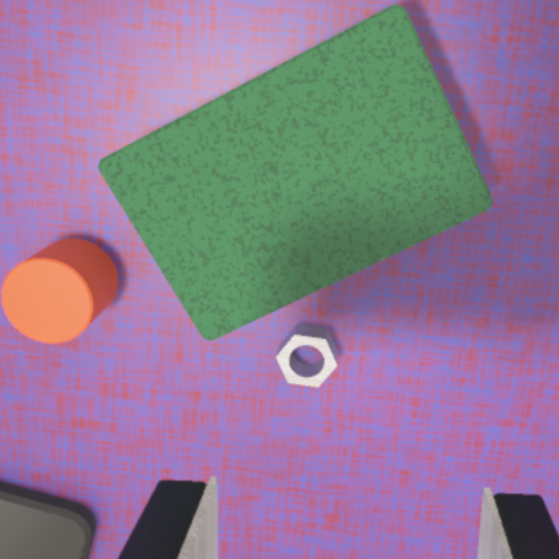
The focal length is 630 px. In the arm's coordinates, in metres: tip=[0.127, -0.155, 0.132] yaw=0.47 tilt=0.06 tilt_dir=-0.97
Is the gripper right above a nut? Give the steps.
Nut: pixel (302, 369)
Going straight down, the gripper lands at: (354, 309)
Gap right in the image ≈ -0.019 m
Gap up in the image ≈ -0.023 m
Image right, in the arm's axes = (cos(yaw), sin(yaw)) = (cos(0.47), sin(0.47)) = (0.892, 0.453)
Image up, in the arm's axes = (-sin(yaw), cos(yaw)) = (-0.453, 0.892)
Move = gap right × image right + gap up × image up = -0.019 × (0.892, 0.453) + (-0.023) × (-0.453, 0.892) = (-0.007, -0.029) m
Goal = tip + move = (0.127, -0.155) + (-0.007, -0.029) = (0.120, -0.184) m
Length of the move = √((-0.007)² + (-0.029)²) = 0.030 m
Lined up (within 0.02 m)? 0.030 ≥ 0.02, so no
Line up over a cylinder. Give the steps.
Cylinder: pixel (58, 290)
Going straight down, the gripper lands at: (354, 309)
Gap right in the image ≈ -0.097 m
Gap up in the image ≈ 0.014 m
Image right, in the arm's axes = (cos(yaw), sin(yaw)) = (cos(0.47), sin(0.47)) = (0.892, 0.453)
Image up, in the arm's axes = (-sin(yaw), cos(yaw)) = (-0.453, 0.892)
Move = gap right × image right + gap up × image up = -0.097 × (0.892, 0.453) + 0.014 × (-0.453, 0.892) = (-0.093, -0.031) m
Goal = tip + move = (0.127, -0.155) + (-0.093, -0.031) = (0.034, -0.186) m
Length of the move = √((-0.093)² + (-0.031)²) = 0.098 m
Lined up already (within 0.02 m)? 0.098 ≥ 0.02, so no
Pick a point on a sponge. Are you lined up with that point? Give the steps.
Sponge: pixel (300, 175)
Going straight down, the gripper lands at: (354, 309)
Gap right in the image ≈ -0.018 m
Gap up in the image ≈ 0.055 m
Image right, in the arm's axes = (cos(yaw), sin(yaw)) = (cos(0.47), sin(0.47)) = (0.892, 0.453)
Image up, in the arm's axes = (-sin(yaw), cos(yaw)) = (-0.453, 0.892)
Move = gap right × image right + gap up × image up = -0.018 × (0.892, 0.453) + 0.055 × (-0.453, 0.892) = (-0.041, 0.041) m
Goal = tip + move = (0.127, -0.155) + (-0.041, 0.041) = (0.086, -0.114) m
Length of the move = √((-0.041)² + 0.041²) = 0.058 m
Lined up (within 0.02 m)? 0.058 ≥ 0.02, so no
